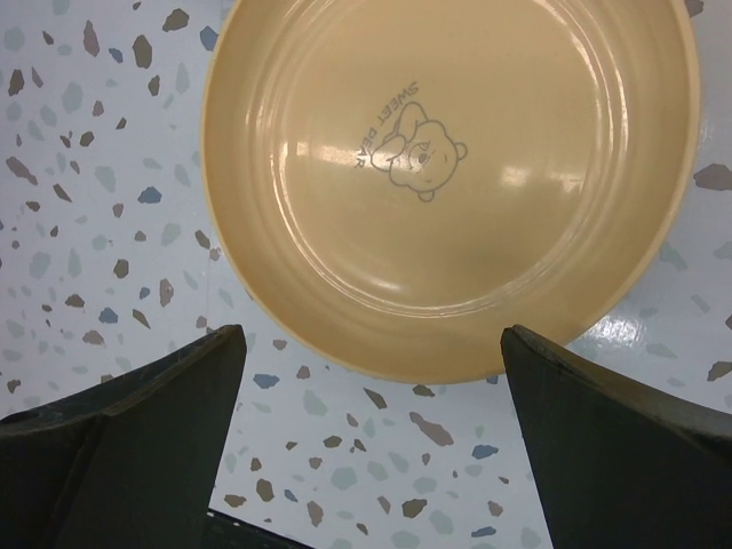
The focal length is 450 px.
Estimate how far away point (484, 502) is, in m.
0.279
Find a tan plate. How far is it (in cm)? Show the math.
Location: (436, 174)
Edges: (207, 191), (683, 191)
Size in the image = 683 - 207 = 476 px
Physical size ≈ 19.3 cm
Distance = focal length * physical size / size in the image = 450 * 19.3 / 476 = 18.2 cm
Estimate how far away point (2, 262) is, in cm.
35.3
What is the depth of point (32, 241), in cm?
33.9
